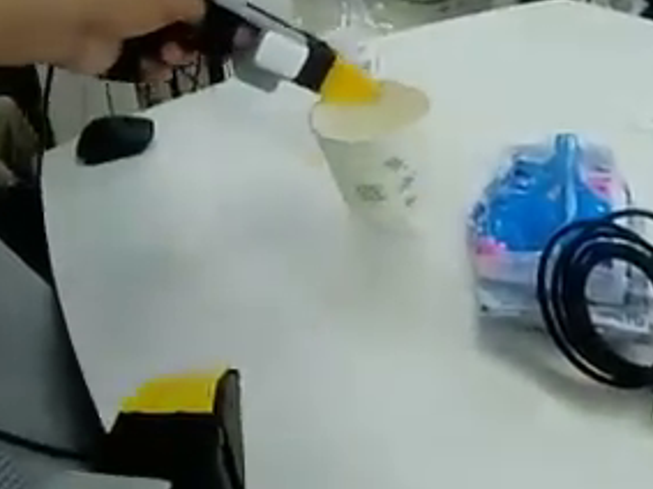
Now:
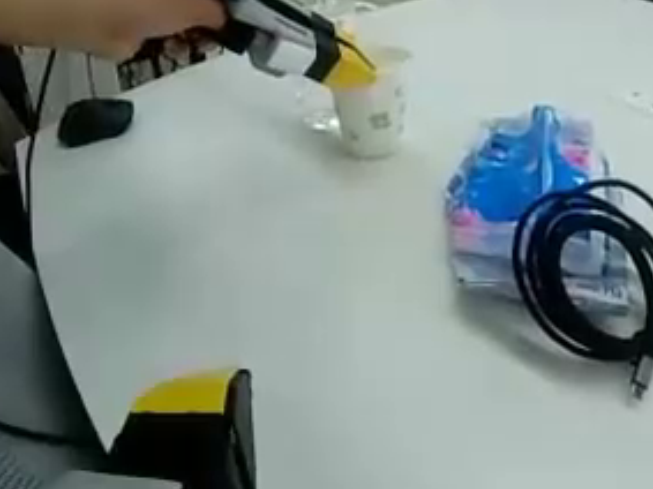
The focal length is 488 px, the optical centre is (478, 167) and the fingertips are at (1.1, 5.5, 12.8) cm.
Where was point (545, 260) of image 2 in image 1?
[570, 289]
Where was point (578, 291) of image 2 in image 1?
[601, 320]
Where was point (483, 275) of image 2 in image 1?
[507, 303]
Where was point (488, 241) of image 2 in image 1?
[512, 269]
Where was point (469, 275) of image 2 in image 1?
[493, 303]
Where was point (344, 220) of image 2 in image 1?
[368, 247]
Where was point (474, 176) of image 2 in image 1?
[497, 203]
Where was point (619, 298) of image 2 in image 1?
[641, 326]
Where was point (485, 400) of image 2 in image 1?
[508, 427]
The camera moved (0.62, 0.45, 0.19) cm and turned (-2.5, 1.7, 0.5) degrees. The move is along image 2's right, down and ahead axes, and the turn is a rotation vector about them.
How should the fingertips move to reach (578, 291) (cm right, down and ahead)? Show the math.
Match in image 1: (601, 320)
Lens distortion: small
Corrected for the turn = (601, 320) rotated by (2.5, -1.7, -0.5) degrees = (585, 295)
Parallax in x = 585 − 578 = 7 px, too small to triangulate
Depth by eye ≈ 27.4 cm
Right of the camera ≈ 5.8 cm
Down from the camera ≈ 7.3 cm
Offset = (right, down, depth) − fingertips = (5.8, 7.3, 27.4) − (1.1, 5.5, 12.8) = (4.7, 1.8, 14.6) cm
If I closed now, would that point be between the fingertips? no
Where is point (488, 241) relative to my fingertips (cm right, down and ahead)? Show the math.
Match in image 1: (512, 269)
Lens distortion: small
Corrected for the turn = (512, 269) rotated by (2.5, -1.7, -0.5) degrees = (498, 247)
Parallax in x = 498 − 488 = 10 px
Pixels from centre = 498 − 478 = 20 px
Depth = (focal length × move right − pixels from centre × move ahead) ÷ parallax = (488 × 0.62 − 20 × 0.19) ÷ 10 = (302.56 − 3.8) ÷ 10 = 298.76 ÷ 10 = 29.9 cm
Right of the camera = (x − centre x) × depth ÷ focal length = (488 − 478) × 29.9 ÷ 488 = 0.6 cm
Down from the camera = (y − centre y) × depth ÷ focal length = (241 − 167) × 29.9 ÷ 488 = 4.5 cm
Offset = (right, down, depth) − fingertips = (0.6, 4.5, 29.9) − (1.1, 5.5, 12.8) = (-0.5, -1.0, 17.1) cm
If I closed now, would that point be between the fingertips? no
